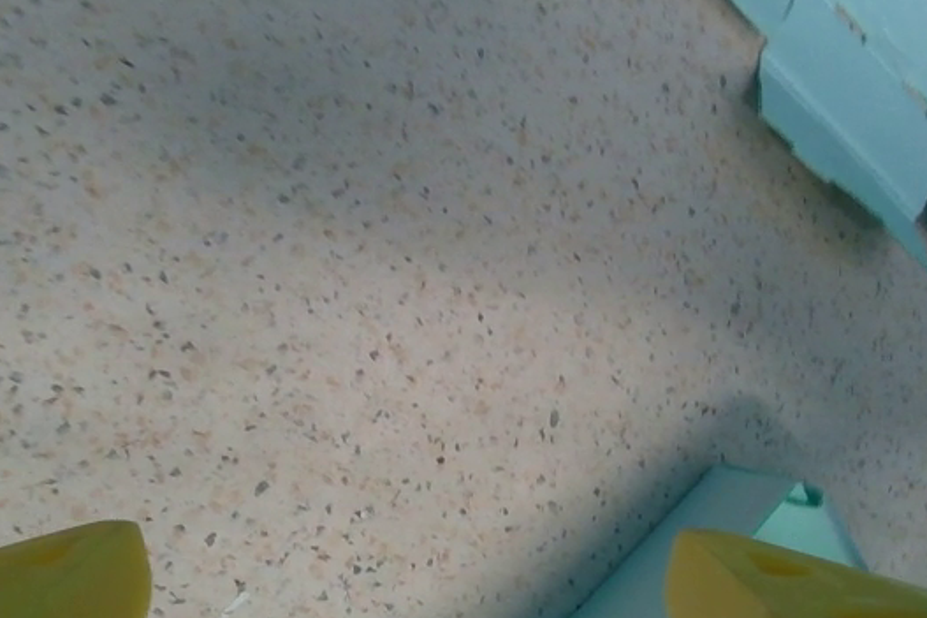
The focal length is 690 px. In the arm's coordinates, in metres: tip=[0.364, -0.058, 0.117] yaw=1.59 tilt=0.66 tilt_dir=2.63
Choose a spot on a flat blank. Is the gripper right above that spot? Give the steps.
Flat blank: at (854, 44)
Going straight down, the gripper lands at: (272, 460)
Gap right in the image ≈ 0.230 m
Gap up in the image ≈ 0.157 m
Image right, in the arm's axes = (cos(yaw), sin(yaw)) = (cos(1.59), sin(1.59)) = (-0.019, 1.000)
Image up, in the arm's axes = (-sin(yaw), cos(yaw)) = (-1.000, -0.019)
Move = gap right × image right + gap up × image up = 0.230 × (-0.019, 1.000) + 0.157 × (-1.000, -0.019) = (-0.161, 0.227) m
Target = tip + move = (0.364, -0.058) + (-0.161, 0.227) = (0.203, 0.169) m
Length of the move = √((-0.161)² + 0.227²) = 0.278 m
Lined up (within 0.02 m)? 0.278 ≥ 0.02, so no
